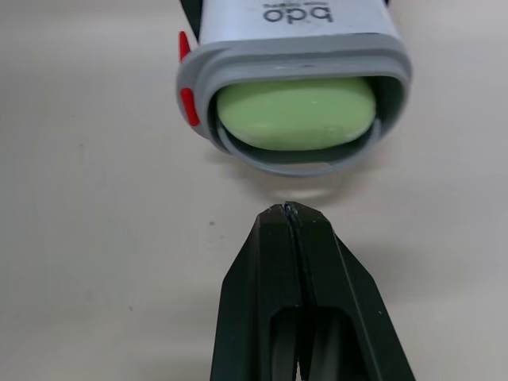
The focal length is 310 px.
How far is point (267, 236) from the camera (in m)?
0.07
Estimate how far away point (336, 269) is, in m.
0.06
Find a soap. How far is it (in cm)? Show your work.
Pixel: (304, 114)
Edge pixels: (220, 120), (375, 110)
Size in pixels = √((375 - 220)² + (120 - 110)²) = 155 px
True size ≈ 4.7 cm
Depth = focal length · true size / size in pixels = 310 · 4.7 / 155 = 9.4 cm
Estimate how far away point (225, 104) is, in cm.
9.2
